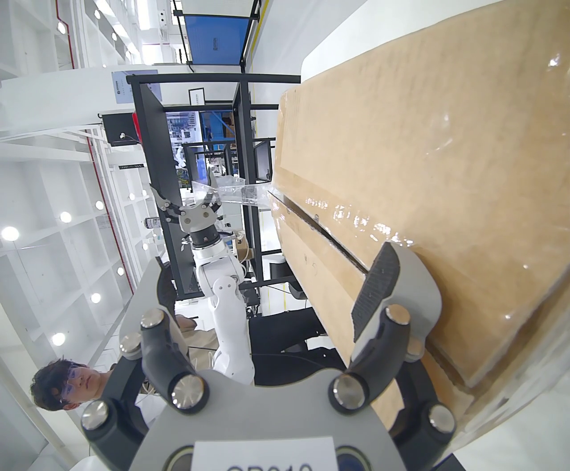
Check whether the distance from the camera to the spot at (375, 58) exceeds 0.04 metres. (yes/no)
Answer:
Yes.
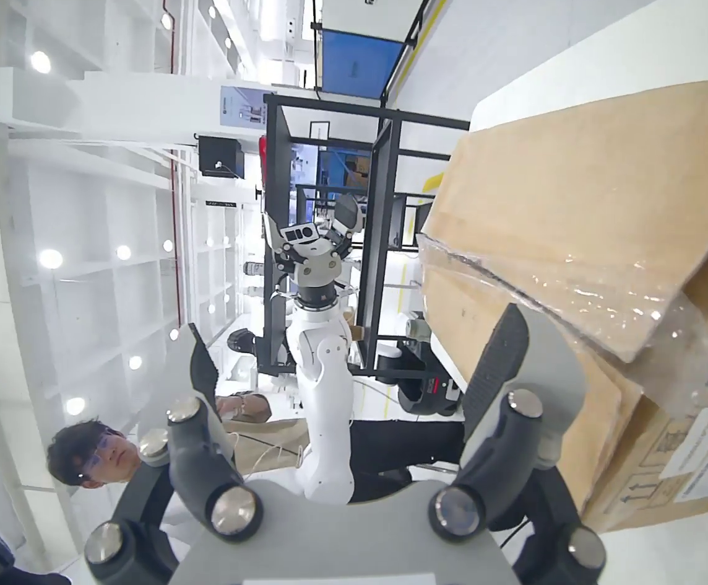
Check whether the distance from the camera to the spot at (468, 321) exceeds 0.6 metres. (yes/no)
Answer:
No.
